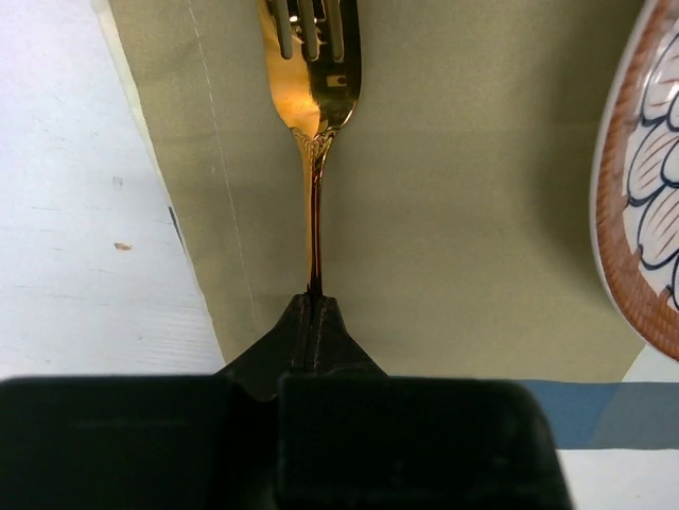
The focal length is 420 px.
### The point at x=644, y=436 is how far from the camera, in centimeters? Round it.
22 centimeters.

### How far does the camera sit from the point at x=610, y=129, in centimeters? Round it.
10 centimeters.

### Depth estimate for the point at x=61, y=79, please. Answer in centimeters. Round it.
12 centimeters.

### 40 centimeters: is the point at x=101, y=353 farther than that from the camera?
No.

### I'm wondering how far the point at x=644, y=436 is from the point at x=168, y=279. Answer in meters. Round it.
0.25 meters.

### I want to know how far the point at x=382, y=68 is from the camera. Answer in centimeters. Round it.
11 centimeters.

